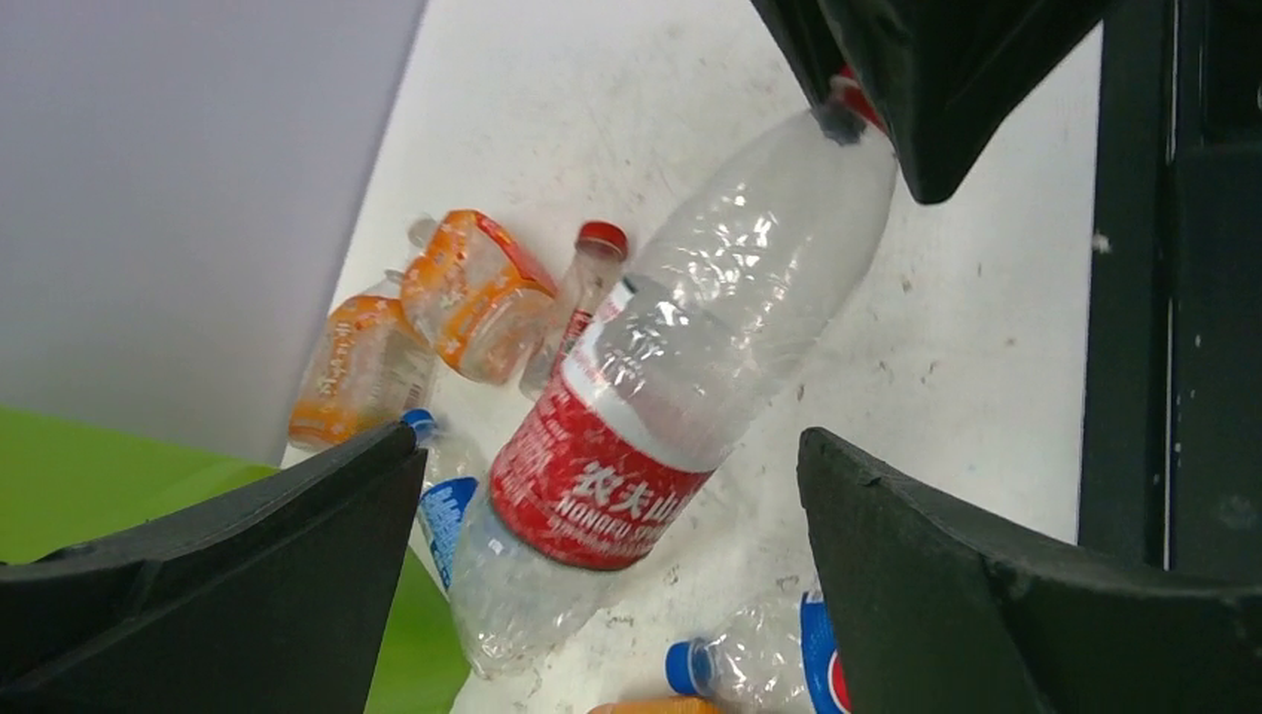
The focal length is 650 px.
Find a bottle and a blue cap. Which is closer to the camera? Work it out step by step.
Bottle: at (725, 301), depth ≈ 18.5 cm
Blue cap: at (685, 655), depth ≈ 39.2 cm
Depths: 18.5 < 39.2
Closer: bottle
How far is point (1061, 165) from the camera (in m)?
0.388
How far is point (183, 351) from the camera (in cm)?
60.9
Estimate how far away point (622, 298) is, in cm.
19.5
